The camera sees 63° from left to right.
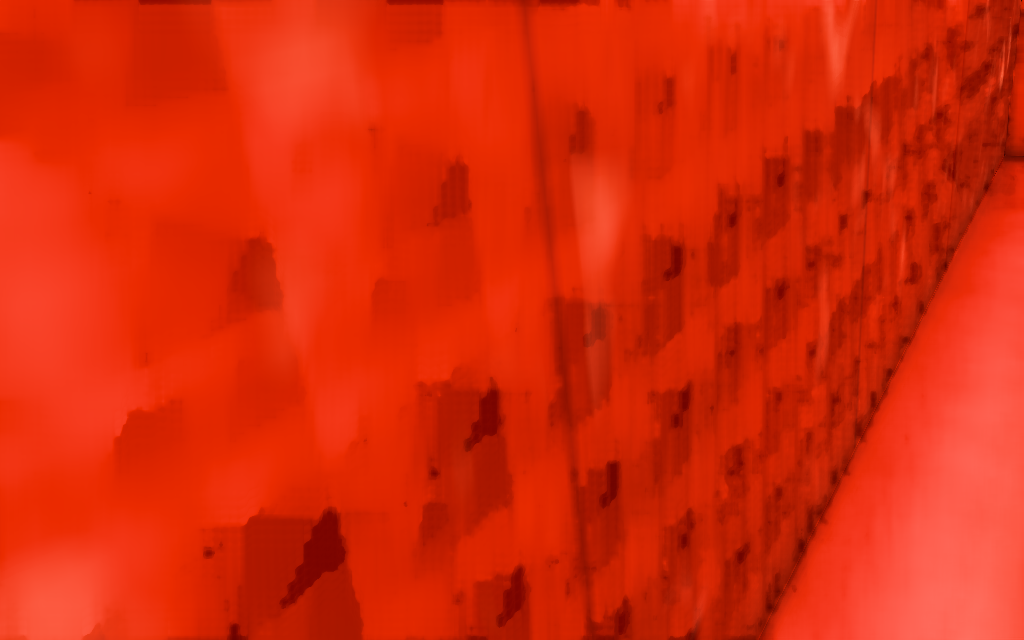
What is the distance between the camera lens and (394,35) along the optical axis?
13.8 centimetres

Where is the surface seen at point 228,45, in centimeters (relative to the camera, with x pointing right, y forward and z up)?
(-3.8, 11.3, 3.7)

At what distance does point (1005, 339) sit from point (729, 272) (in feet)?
1.38

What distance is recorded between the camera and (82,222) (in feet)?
0.33

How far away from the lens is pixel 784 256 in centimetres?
33.2

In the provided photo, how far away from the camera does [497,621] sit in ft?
0.62

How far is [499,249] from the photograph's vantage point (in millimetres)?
171

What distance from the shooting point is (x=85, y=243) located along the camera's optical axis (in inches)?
3.94

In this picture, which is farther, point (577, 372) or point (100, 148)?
point (577, 372)

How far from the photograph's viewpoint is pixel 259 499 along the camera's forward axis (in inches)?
5.01

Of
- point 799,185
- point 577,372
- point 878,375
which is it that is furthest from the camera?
point 878,375

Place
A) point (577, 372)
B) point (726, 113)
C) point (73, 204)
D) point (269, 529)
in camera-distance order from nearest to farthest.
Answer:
point (73, 204)
point (269, 529)
point (577, 372)
point (726, 113)

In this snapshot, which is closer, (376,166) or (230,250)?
(230,250)

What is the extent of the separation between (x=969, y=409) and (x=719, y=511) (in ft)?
0.98

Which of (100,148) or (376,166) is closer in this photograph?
(100,148)

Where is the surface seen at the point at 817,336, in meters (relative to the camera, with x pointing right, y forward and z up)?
(0.142, 0.391, -0.008)

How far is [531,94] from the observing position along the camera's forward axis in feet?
0.57

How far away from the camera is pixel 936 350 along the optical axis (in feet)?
1.96

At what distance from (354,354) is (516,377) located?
0.05 m

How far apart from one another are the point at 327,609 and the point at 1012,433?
47.9 centimetres

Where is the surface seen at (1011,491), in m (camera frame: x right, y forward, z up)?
(0.265, 0.447, -0.091)

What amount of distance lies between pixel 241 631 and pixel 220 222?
2.43 inches
